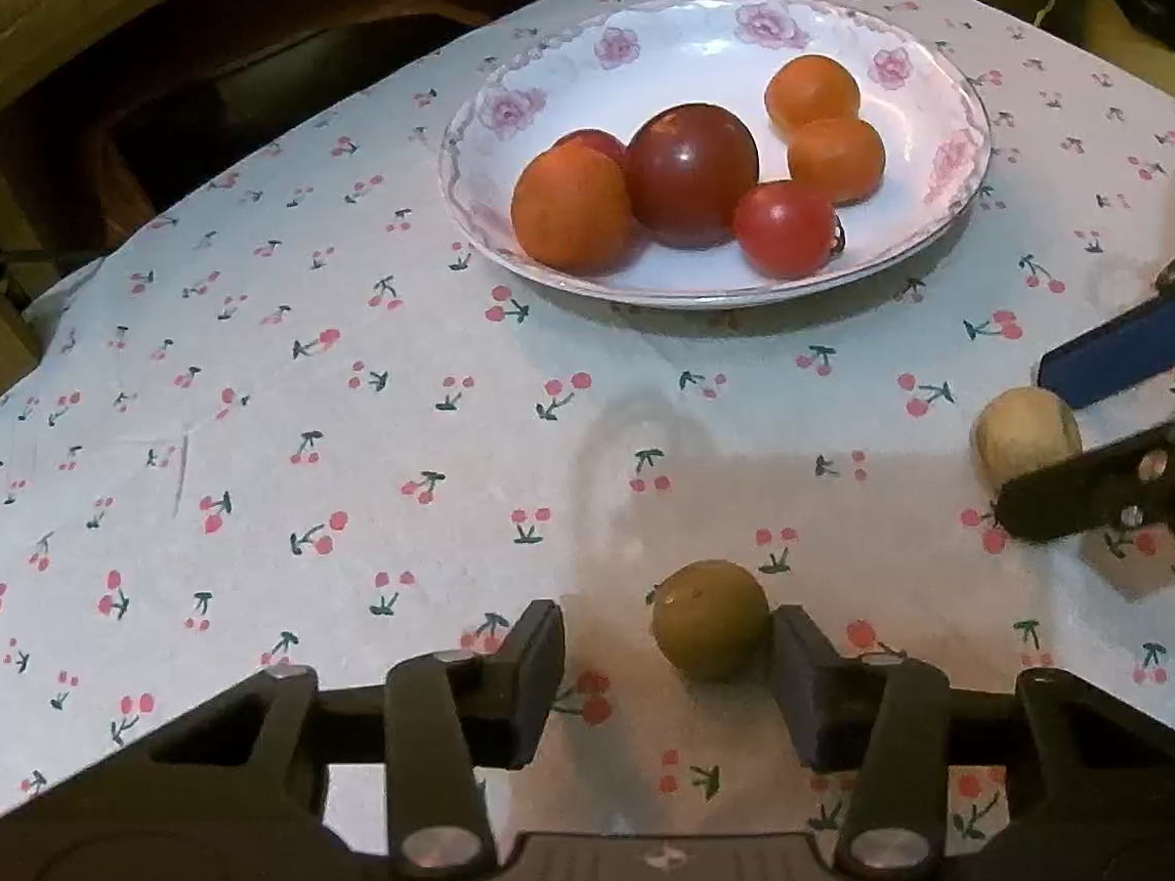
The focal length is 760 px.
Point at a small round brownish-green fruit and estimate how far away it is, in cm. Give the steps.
Position in the image: (712, 617)
Opposite edges: (663, 655), (764, 587)
Size in the image = sqrt((764 - 663)^2 + (655 - 587)^2) = 122 px
Actual size: about 2.3 cm
Depth = focal length * actual size / size in the image = 760 * 2.3 / 122 = 14.3 cm
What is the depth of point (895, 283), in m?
0.222
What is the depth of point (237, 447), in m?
0.213
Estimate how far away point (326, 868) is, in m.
0.053
